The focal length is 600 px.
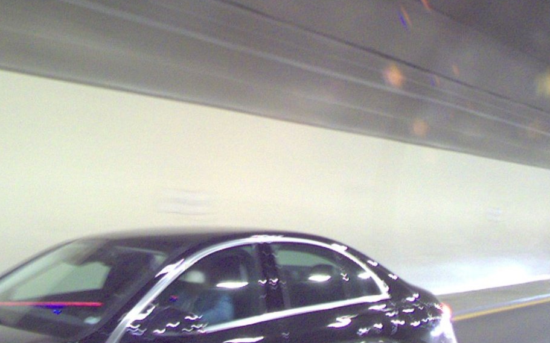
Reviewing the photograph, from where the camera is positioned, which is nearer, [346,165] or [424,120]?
[346,165]

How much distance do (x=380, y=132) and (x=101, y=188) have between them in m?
5.89

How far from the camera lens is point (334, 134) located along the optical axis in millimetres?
10485

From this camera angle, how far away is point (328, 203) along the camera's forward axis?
1067 cm

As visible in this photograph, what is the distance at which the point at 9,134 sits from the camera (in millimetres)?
6362

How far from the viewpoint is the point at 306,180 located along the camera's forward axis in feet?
33.6

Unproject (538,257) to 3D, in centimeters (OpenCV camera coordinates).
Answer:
(699, 227, 1717)

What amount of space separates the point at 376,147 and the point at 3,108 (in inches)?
280

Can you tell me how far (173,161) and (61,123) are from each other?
177 centimetres

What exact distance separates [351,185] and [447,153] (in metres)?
3.24

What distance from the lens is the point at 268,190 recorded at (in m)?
9.56

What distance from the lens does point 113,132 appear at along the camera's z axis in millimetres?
7339

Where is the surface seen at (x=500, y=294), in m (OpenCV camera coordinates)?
(4.60, 2.47, 12.98)

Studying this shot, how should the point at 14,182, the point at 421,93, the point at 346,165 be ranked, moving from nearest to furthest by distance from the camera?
the point at 14,182 < the point at 346,165 < the point at 421,93

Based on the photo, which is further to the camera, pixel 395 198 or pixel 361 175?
pixel 395 198

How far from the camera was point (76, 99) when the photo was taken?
6877 mm

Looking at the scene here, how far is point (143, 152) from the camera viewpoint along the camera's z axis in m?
7.70

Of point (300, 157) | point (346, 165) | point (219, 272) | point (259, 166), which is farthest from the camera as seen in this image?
point (346, 165)

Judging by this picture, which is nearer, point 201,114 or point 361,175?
point 201,114

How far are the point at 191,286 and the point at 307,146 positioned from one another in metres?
6.29

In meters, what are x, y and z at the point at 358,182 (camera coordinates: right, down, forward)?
(1.48, 0.20, 11.30)

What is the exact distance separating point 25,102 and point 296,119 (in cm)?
451

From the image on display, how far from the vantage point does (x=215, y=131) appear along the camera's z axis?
8553 mm
